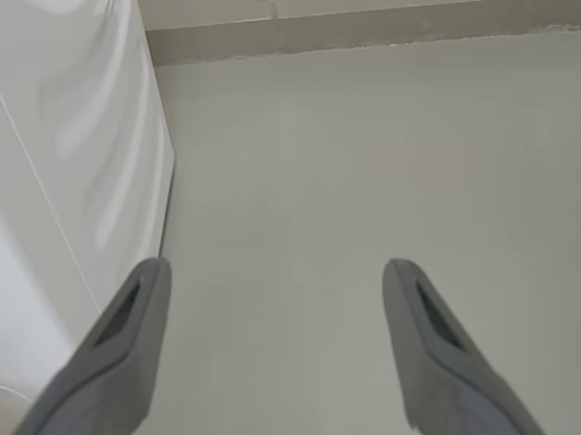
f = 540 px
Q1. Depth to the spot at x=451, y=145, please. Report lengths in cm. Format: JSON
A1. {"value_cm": 82}

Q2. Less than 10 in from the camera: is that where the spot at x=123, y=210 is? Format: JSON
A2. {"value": false}

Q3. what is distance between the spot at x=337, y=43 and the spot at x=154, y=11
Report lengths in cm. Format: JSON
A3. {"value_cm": 39}

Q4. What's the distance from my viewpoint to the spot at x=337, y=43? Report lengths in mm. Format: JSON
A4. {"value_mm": 1081}

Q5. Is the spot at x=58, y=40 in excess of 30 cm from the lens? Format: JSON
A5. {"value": true}

